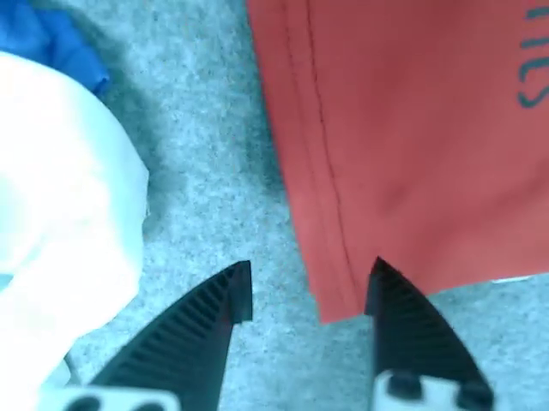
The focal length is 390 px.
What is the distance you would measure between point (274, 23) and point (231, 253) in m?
0.087

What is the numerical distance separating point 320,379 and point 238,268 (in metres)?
0.111

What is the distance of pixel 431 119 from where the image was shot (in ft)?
0.427

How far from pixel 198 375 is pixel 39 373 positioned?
0.107 metres

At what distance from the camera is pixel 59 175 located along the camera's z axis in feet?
0.373

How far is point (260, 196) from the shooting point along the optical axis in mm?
145

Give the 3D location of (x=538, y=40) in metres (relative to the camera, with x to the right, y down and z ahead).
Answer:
(0.081, -0.051, 0.118)

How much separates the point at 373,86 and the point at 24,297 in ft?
0.449

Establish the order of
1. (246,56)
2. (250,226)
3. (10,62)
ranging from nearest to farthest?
(10,62)
(246,56)
(250,226)

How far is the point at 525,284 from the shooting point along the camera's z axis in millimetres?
173

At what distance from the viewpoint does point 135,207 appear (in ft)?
0.398

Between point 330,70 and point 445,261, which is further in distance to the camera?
point 445,261

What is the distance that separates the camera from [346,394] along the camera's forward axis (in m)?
0.209

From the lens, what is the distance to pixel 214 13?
0.113 meters

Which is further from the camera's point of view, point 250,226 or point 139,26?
point 250,226

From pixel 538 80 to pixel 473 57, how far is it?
0.024 meters

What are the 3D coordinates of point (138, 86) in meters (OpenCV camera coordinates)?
(-0.043, -0.038, 0.123)

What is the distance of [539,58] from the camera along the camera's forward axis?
0.396ft

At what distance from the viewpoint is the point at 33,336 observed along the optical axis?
136 mm

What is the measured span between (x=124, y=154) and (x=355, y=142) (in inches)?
2.97

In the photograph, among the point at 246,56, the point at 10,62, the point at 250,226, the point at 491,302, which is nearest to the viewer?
the point at 10,62

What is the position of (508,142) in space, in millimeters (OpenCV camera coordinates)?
(82, -22, 135)

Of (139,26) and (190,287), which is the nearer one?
(139,26)
